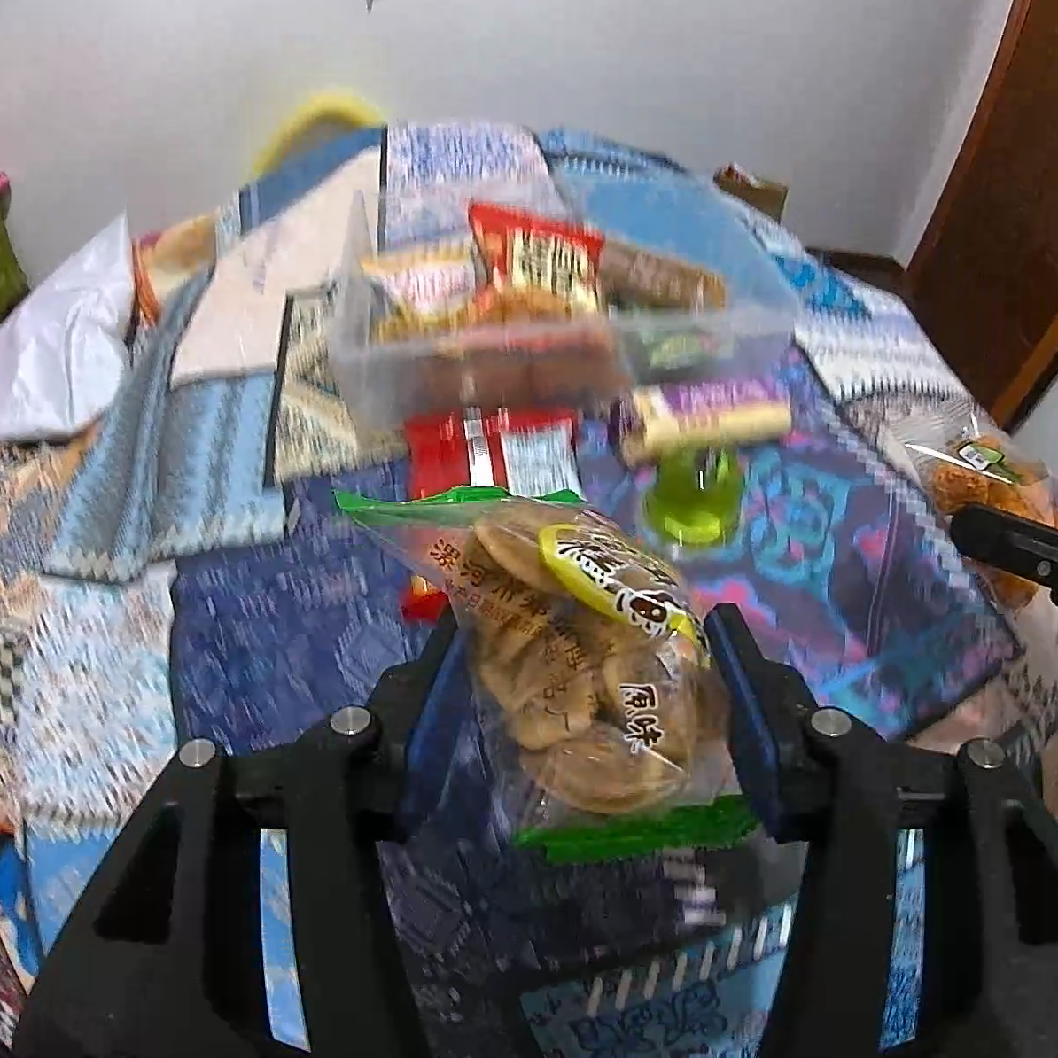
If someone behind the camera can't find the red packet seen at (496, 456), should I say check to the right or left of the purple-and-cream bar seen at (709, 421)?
Left
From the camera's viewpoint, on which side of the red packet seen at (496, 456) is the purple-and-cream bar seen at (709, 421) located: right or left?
Right
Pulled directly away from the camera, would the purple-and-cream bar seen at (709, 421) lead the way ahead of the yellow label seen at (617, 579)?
Yes
